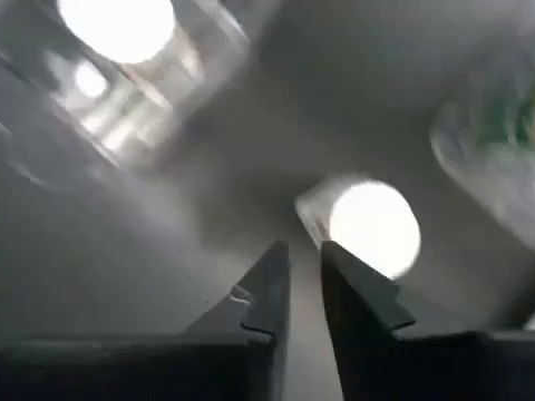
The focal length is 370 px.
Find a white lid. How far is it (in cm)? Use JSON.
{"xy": [125, 28], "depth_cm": 16.9}
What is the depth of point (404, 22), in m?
0.294
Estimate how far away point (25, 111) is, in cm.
27.2
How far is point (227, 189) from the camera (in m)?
0.286
